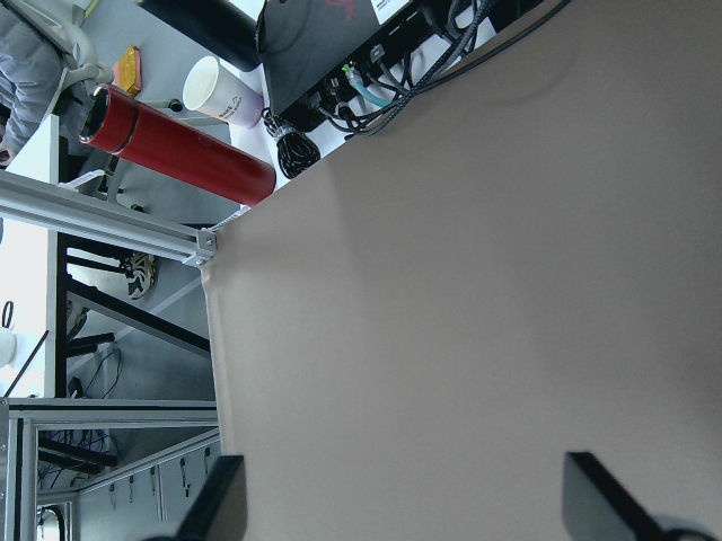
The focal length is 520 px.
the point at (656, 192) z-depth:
354 millimeters.
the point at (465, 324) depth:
414 millimeters.
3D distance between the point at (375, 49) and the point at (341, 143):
113 millimeters.
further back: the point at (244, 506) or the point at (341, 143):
The point at (341, 143).
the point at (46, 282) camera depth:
1031 millimeters.
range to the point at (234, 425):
549 millimeters.
